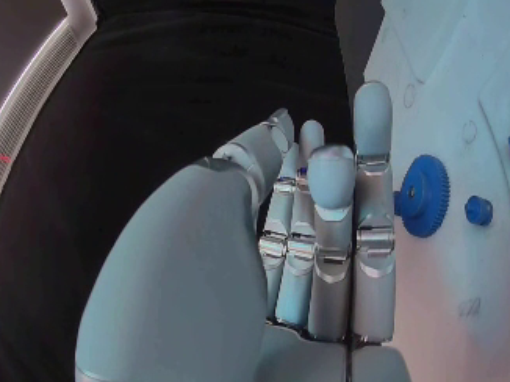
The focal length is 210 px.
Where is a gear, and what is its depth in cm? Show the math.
Pixel: (421, 198)
Opposite edges: (422, 155), (422, 237)
Size in pixels = 237 − 155 = 82 px
True size ≈ 5.8 cm
Distance from the camera = focal length × true size ÷ size in pixels = 210 × 5.8 ÷ 82 = 14.9 cm
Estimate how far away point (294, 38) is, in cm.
93.6
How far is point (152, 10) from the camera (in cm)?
120.3
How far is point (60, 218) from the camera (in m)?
0.743
